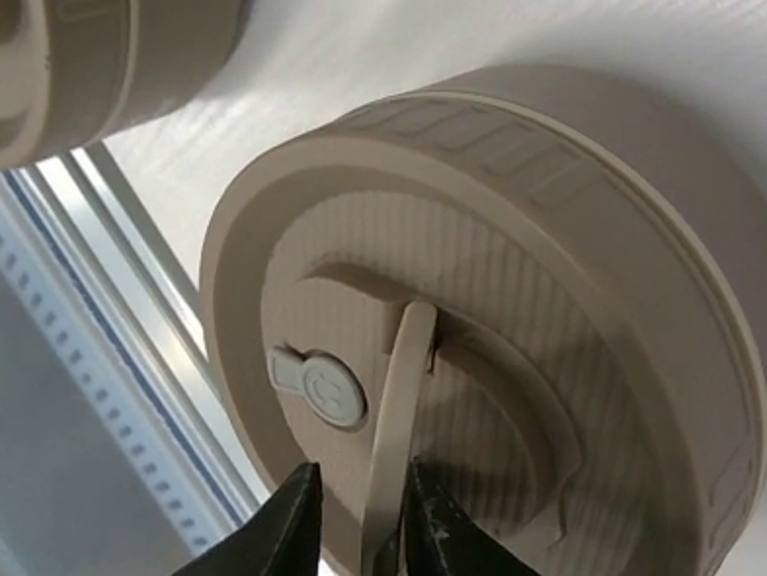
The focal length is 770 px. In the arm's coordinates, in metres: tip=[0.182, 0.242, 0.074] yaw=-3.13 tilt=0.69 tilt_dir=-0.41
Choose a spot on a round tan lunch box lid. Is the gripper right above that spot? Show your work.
Round tan lunch box lid: at (32, 24)
Where the gripper would land: (367, 469)
Error right in the picture ≈ -0.093 m
Error up in the picture ≈ 0.070 m
Picture right, in the arm's axes = (cos(yaw), sin(yaw)) = (cos(-3.13), sin(-3.13)) = (-1.000, -0.012)
Picture up, in the arm's axes = (-sin(yaw), cos(yaw)) = (0.012, -1.000)
Move = error right * picture right + error up * picture up = -0.093 * (-1.000, -0.012) + 0.070 * (0.012, -1.000) = (0.094, -0.069) m
New position = tip + move = (0.182, 0.242) + (0.094, -0.069) = (0.276, 0.173) m
Length of the move = sqrt(0.094^2 + (-0.069)^2) = 0.117 m
Lined up (within 0.02 m)? 0.117 >= 0.02, so no
